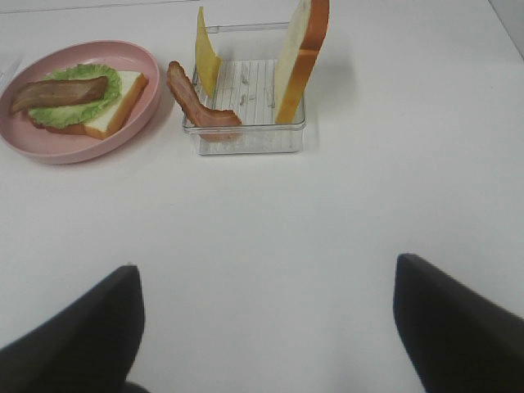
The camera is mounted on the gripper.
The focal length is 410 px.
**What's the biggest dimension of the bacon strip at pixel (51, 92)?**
around 12.1 cm

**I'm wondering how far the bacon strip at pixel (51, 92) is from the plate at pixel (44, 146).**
around 7.4 cm

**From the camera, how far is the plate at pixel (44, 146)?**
around 48.5 cm

